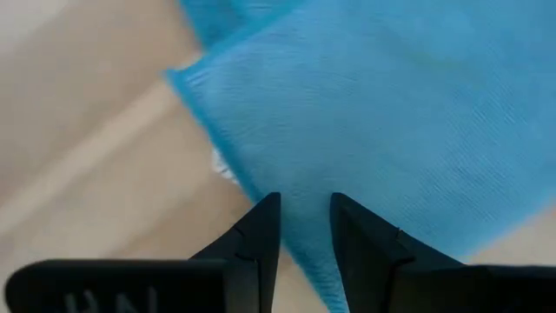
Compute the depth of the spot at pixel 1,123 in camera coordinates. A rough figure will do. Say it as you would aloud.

One hundred thirteen millimetres.

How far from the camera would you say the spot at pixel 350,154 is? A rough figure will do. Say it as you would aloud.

One hundred twenty millimetres.

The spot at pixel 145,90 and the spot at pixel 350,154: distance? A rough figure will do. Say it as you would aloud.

Ninety millimetres.

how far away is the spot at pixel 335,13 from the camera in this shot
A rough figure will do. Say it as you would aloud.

One hundred twenty-two millimetres.

